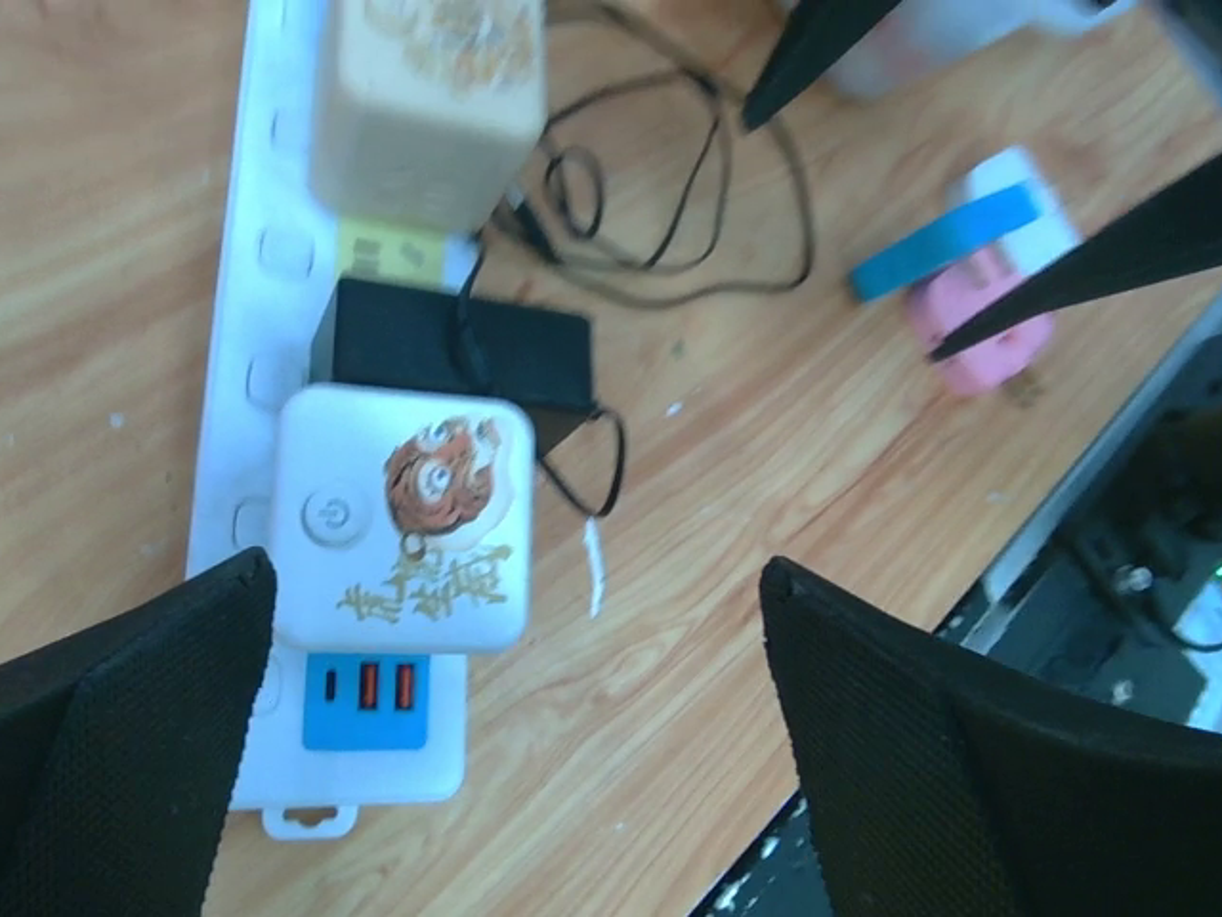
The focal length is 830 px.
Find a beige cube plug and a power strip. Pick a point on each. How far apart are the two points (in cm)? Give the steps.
Beige cube plug: at (428, 86), depth ≈ 20.8 cm
Power strip: at (243, 287), depth ≈ 24.0 cm
Gap across the image ≈ 7.2 cm
Depth gap = 24.0 - 20.8 = 3.2 cm
Straight-line distance = sqrt(gap across the image^2 + depth gap^2) = sqrt(7.2^2 + 3.2^2) = 7.9 cm
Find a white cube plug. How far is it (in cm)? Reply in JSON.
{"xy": [403, 520], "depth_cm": 17.5}
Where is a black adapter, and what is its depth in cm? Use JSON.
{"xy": [445, 354], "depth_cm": 20.8}
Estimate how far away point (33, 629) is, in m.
0.227
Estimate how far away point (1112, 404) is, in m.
0.414
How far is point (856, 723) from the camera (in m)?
0.106
